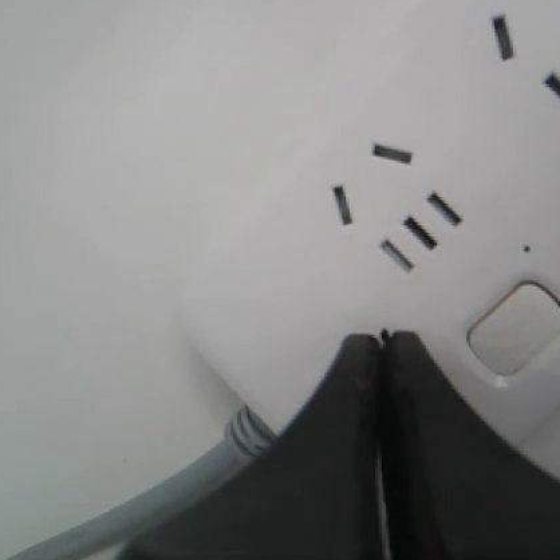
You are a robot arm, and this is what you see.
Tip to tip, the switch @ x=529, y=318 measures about 17 millimetres.
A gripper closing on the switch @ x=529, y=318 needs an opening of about 11 millimetres.
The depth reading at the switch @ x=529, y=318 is 116 millimetres.
